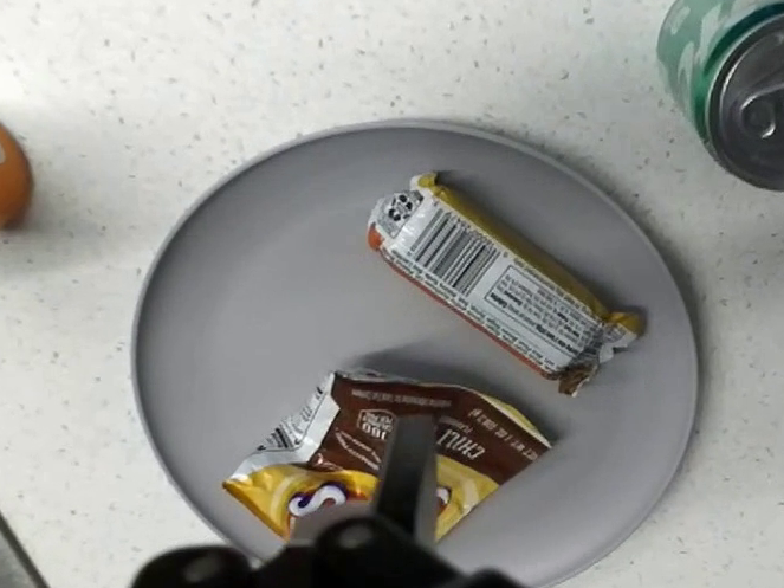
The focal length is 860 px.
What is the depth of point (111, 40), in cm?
35.0
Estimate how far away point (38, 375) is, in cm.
42.1
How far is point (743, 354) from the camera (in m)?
0.418
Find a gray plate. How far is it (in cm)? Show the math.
Position in the image: (274, 301)
Endpoints: (136, 318), (697, 377)
Span in pixels = √((697 − 136)² + (377 − 318)²) = 564 px
True span ≈ 26.0 cm
Depth = focal length × true span ÷ span in pixels = 860 × 26.0 ÷ 564 = 39.6 cm
